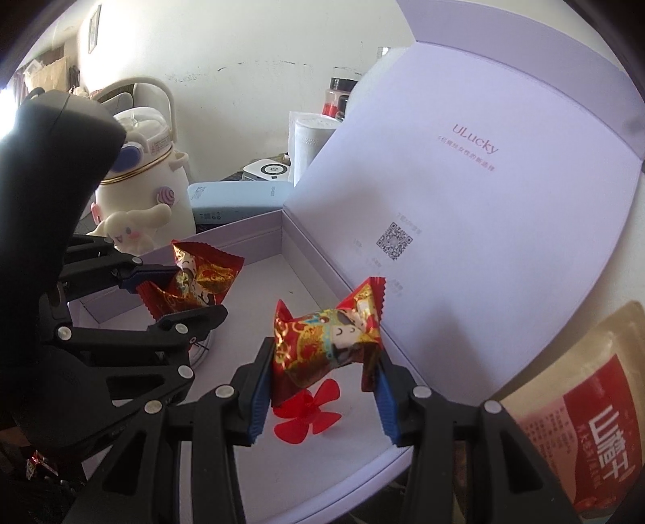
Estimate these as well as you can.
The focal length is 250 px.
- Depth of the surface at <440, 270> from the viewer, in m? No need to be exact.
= 0.13
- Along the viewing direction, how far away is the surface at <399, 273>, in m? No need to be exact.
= 0.15
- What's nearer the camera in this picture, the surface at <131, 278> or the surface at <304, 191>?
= surface at <131, 278>
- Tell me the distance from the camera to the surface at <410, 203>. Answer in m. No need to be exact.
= 0.14
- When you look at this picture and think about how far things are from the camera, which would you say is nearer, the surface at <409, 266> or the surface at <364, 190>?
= surface at <409, 266>
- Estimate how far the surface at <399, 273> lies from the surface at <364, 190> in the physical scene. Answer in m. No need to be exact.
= 0.07
